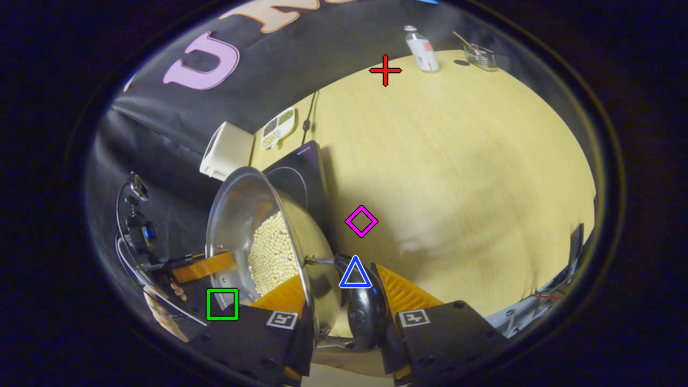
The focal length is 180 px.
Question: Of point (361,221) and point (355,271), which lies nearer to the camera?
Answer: Point (355,271).

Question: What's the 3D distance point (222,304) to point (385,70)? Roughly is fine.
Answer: 815mm.

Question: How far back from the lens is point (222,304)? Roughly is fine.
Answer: 198mm.

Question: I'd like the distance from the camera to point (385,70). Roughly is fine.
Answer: 401mm.

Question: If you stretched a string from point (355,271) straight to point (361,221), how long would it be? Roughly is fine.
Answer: 200mm.

